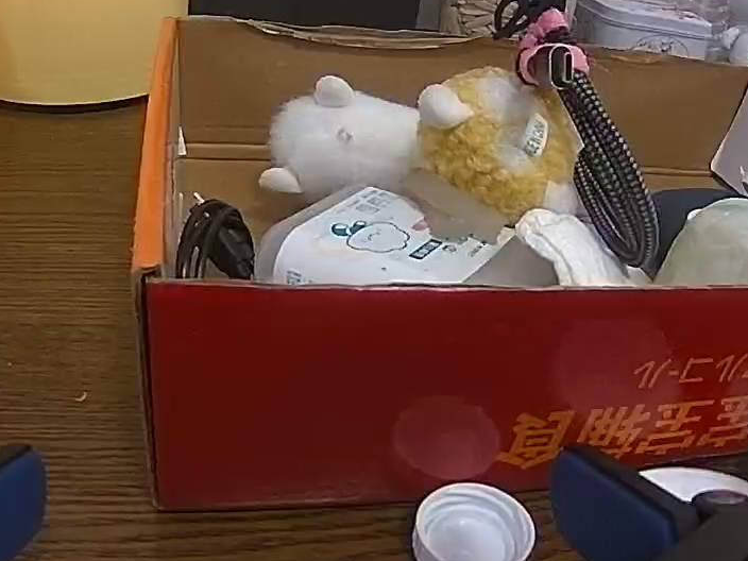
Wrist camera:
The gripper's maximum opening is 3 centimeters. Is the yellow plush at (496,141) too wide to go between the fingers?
Yes
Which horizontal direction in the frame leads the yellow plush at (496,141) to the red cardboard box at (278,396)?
Left
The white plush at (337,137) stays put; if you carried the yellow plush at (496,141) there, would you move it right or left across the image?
Left
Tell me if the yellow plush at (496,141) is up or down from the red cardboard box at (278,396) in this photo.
Up
